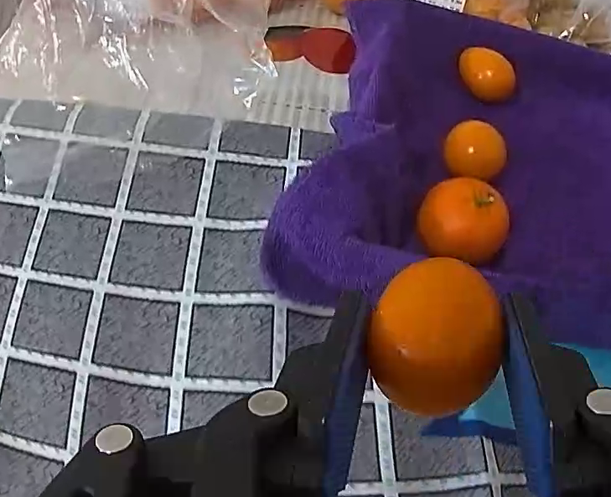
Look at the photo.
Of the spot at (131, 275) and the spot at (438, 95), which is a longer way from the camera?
the spot at (438, 95)
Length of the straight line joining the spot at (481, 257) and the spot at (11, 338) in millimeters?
roughly 219 mm
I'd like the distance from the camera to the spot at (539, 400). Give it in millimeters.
roughly 76 mm
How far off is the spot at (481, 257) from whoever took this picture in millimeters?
roughly 220 mm
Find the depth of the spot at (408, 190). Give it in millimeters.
roughly 239 mm
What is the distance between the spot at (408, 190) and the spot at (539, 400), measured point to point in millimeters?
roughly 171 mm
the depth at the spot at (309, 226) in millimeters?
roughly 206 mm
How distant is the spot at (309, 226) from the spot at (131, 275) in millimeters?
roughly 89 mm
